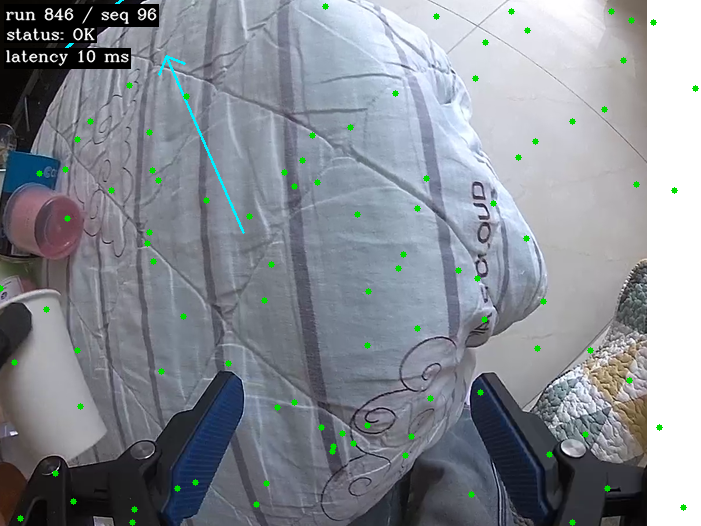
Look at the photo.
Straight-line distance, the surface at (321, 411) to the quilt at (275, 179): one hundred eighteen millimetres.
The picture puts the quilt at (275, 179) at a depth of one hundred seventy-six millimetres.
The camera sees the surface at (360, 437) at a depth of one hundred sixty millimetres.
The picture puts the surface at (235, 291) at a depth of one hundred eighty-five millimetres.
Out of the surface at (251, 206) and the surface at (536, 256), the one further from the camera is the surface at (536, 256).
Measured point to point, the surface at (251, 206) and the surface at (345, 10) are one hundred thirty-six millimetres apart.
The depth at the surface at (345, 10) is one hundred eighty millimetres.
